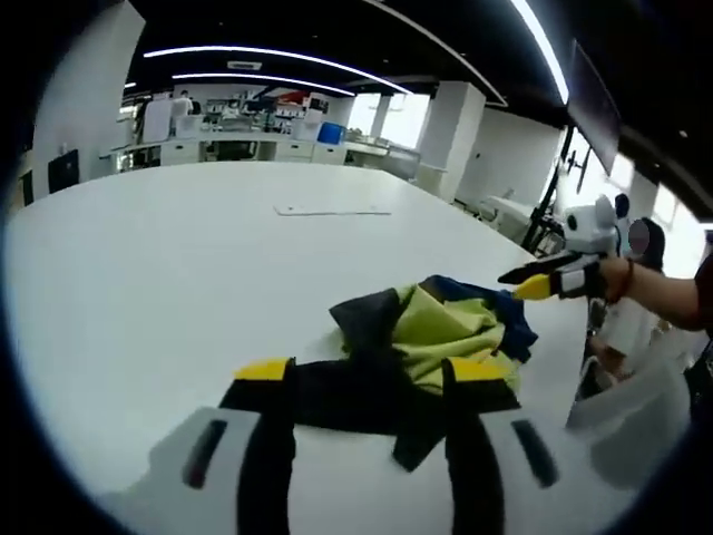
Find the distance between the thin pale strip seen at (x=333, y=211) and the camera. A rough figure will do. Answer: 53 centimeters.
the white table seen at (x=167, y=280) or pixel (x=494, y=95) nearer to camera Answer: The white table seen at (x=167, y=280).
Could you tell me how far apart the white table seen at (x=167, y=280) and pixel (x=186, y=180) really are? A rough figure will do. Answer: 51 centimeters.
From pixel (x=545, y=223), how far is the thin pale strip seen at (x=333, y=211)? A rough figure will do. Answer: 84 centimeters.
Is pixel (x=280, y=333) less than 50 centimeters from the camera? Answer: Yes.
